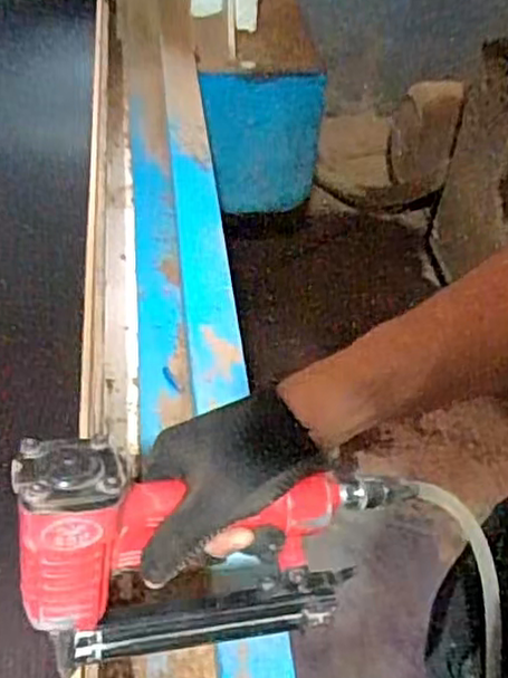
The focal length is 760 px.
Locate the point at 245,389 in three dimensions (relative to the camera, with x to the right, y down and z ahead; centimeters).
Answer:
(-1.1, 6.0, 89.7)

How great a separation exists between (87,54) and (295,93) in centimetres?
62.8

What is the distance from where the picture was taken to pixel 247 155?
174.2cm

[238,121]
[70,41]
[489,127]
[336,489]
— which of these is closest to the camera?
[336,489]

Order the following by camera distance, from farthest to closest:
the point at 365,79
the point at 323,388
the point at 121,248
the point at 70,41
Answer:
the point at 365,79, the point at 70,41, the point at 121,248, the point at 323,388

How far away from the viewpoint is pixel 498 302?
0.451 m

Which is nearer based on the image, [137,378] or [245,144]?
[137,378]

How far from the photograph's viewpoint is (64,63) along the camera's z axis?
1.216 m

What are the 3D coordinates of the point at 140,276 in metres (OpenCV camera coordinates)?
(-0.158, -0.086, 1.051)

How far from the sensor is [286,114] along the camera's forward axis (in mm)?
1739

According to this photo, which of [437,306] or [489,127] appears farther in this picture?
[489,127]

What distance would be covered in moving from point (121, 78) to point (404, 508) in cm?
99.5

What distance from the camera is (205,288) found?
101.8 centimetres

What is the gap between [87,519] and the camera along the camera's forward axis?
40.4cm

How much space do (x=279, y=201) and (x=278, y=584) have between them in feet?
4.896

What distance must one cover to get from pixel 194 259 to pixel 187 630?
0.634m

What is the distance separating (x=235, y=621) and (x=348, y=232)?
66.62 inches

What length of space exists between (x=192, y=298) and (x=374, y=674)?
862 millimetres

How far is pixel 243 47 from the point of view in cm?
182.2

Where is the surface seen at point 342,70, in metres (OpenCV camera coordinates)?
(0.282, -0.856, 2.457)

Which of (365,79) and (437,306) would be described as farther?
(365,79)

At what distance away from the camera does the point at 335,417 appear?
44.0 cm

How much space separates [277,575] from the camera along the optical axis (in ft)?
1.688
